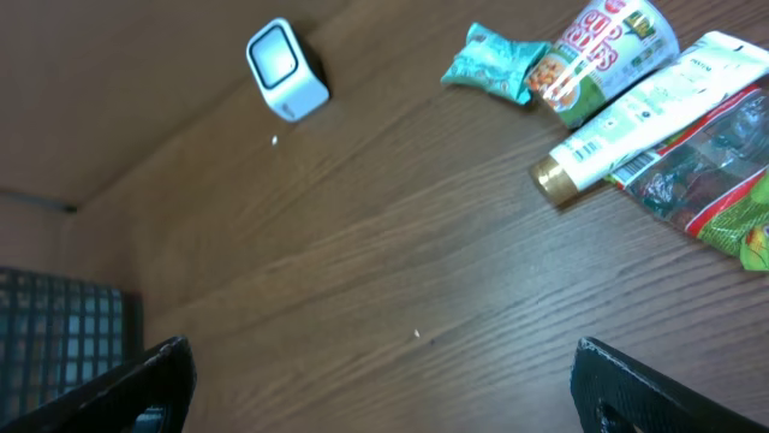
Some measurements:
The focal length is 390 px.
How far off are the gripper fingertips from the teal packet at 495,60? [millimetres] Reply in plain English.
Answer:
Measured from the fingertips, the teal packet at 495,60 is 429 mm away.
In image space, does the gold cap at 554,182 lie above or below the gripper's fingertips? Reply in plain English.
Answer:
The gold cap at 554,182 appears above the gripper's fingertips in the photo.
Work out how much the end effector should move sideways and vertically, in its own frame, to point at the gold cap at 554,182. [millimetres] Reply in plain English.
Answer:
In the gripper frame, pointing the fingers straight at the gold cap at 554,182 calls for a shift of 169 mm right and 59 mm down.
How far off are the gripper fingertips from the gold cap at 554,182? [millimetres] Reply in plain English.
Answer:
Measured from the fingertips, the gold cap at 554,182 is 342 mm away.
